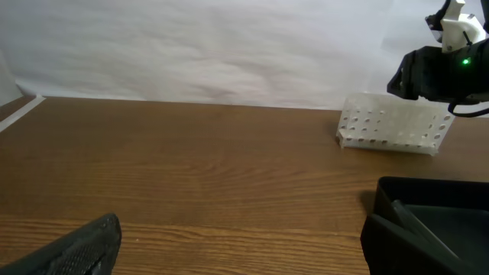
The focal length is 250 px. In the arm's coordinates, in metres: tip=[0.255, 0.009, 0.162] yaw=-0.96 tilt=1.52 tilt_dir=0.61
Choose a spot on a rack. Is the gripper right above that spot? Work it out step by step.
Rack: at (393, 122)
Spot straight below the gripper: below the image
Offset right in the image ≈ 0.273 m
Offset up in the image ≈ 0.343 m
Image right, in the arm's axes = (cos(yaw), sin(yaw)) = (cos(-0.96), sin(-0.96)) = (0.574, -0.819)
Image up, in the arm's axes = (-sin(yaw), cos(yaw)) = (0.819, 0.574)
Move = offset right × image right + offset up × image up = 0.273 × (0.574, -0.819) + 0.343 × (0.819, 0.574) = (0.438, -0.027) m
Goal = tip + move = (0.255, 0.009) + (0.438, -0.027) = (0.693, -0.018) m
Distance to move = √(0.438² + (-0.027)²) = 0.439 m
Lined up (within 0.02 m)? 0.439 ≥ 0.02, so no
